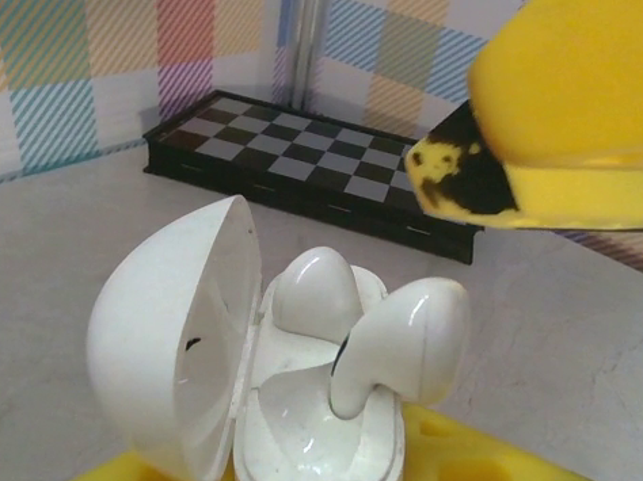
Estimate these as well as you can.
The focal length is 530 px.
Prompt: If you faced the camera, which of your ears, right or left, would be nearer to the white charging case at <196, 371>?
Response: right

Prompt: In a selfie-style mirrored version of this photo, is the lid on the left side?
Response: no

